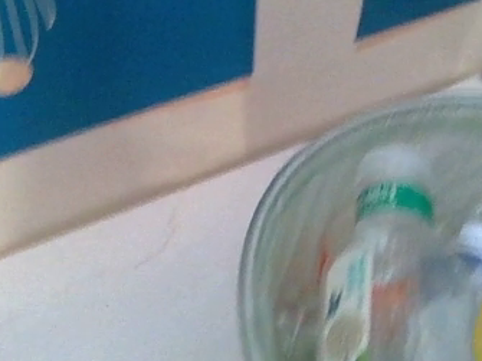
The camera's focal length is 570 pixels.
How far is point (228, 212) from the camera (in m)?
0.612
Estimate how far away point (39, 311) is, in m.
0.540
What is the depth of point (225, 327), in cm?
52.1
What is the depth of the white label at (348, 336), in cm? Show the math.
Actual size ≈ 2.1 cm
Endpoints: (321, 335), (369, 337)
Size in pixels = √((369 − 321)² + (337 − 335)²) = 48 px
Distance from the camera = focal length × actual size ÷ size in pixels = 570 × 2.1 ÷ 48 = 24.9 cm
